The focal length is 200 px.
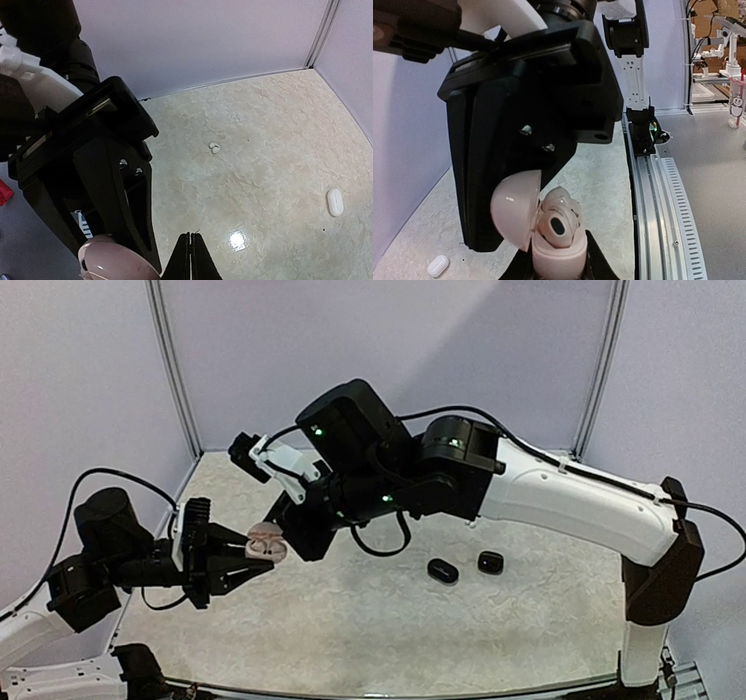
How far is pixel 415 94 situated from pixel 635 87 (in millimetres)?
775

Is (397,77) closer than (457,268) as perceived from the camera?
No

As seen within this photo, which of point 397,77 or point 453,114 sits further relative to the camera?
point 397,77

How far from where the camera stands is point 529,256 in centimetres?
6.8

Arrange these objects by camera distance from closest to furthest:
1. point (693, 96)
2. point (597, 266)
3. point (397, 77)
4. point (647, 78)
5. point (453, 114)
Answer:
point (597, 266)
point (453, 114)
point (397, 77)
point (647, 78)
point (693, 96)

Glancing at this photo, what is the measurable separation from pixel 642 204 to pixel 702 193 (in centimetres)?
16.2

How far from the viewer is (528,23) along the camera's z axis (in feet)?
0.242

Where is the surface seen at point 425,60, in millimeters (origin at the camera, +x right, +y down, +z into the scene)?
(-53, -31, 63)

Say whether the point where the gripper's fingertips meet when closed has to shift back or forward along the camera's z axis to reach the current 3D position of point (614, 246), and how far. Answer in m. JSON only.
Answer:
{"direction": "forward", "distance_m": 0.256}

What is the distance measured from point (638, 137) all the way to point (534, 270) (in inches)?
23.98

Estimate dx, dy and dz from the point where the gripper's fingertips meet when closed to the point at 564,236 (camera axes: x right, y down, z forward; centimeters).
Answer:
(0.2, -2.1, -3.4)

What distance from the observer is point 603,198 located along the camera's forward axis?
0.468 meters

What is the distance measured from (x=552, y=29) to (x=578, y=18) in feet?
0.158

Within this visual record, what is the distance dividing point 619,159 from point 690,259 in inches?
14.07

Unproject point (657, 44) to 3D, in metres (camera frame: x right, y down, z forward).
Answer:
(0.386, -0.361, 0.645)

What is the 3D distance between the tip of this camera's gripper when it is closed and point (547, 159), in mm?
43

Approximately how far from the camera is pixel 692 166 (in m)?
0.468

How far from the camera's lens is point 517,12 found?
7.0cm

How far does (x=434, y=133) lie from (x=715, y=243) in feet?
3.191

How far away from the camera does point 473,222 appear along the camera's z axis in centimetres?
7.3

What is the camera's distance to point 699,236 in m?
0.298

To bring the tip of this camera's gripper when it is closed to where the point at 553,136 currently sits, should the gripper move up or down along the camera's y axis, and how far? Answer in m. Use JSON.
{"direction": "up", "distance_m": 0.053}

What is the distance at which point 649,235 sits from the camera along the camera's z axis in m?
0.343

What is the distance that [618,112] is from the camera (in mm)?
100

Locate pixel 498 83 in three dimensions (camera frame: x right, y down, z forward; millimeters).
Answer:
(-22, -20, 70)

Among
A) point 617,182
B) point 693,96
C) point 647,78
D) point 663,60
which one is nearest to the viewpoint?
point 617,182

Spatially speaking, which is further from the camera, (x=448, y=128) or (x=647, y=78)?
(x=647, y=78)
